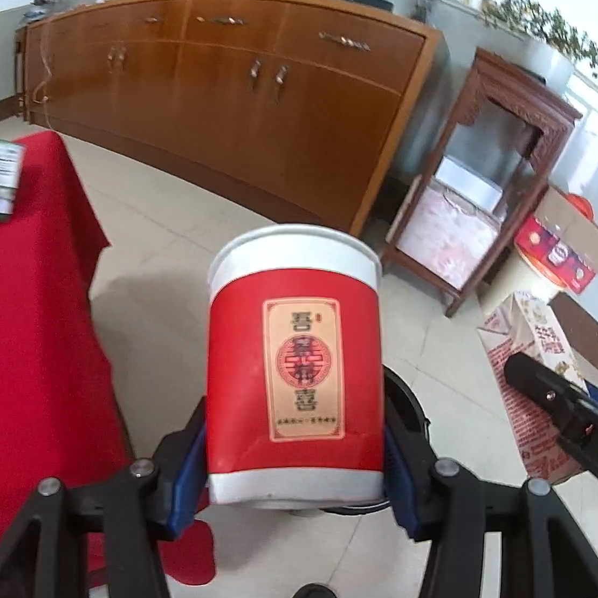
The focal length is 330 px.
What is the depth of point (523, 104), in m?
0.515
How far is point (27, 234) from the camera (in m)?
0.202
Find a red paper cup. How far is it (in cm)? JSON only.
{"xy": [294, 396], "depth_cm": 8.3}
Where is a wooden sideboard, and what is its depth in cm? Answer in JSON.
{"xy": [273, 100], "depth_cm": 79.8}
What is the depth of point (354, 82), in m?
0.672
